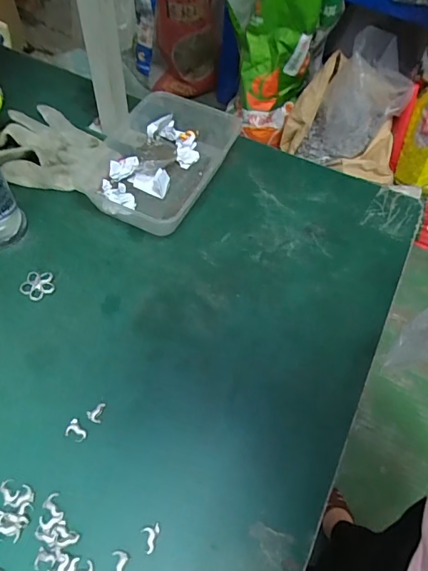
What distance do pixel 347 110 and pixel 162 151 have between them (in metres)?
0.754

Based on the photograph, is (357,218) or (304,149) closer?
(357,218)

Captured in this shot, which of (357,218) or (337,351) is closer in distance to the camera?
(337,351)

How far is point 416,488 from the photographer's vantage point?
106.2 cm

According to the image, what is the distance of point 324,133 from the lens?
1271 mm

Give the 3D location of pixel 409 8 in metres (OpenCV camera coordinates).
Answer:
(0.524, -0.740, 1.164)

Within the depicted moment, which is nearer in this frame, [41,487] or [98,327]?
[41,487]

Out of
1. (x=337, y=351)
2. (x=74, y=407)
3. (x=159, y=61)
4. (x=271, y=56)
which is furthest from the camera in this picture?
(x=159, y=61)

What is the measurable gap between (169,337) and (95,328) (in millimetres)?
83

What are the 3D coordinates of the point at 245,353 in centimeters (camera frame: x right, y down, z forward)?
(3.5, 7.4, 47.5)

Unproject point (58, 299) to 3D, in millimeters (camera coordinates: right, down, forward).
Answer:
(-179, 16, 502)

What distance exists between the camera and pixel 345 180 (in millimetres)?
610

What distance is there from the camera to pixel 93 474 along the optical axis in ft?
1.314

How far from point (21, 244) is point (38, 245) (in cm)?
2.3

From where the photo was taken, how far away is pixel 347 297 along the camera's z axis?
1.692 feet

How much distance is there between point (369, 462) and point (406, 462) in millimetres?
94

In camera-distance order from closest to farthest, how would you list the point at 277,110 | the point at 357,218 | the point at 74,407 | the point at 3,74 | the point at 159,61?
the point at 74,407
the point at 357,218
the point at 3,74
the point at 277,110
the point at 159,61

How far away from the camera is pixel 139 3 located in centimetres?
196.8

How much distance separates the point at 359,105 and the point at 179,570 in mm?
1146

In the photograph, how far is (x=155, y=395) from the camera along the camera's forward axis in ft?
1.458

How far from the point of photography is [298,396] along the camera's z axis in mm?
451

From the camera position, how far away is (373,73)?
3.592 feet

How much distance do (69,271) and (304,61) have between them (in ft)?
3.501
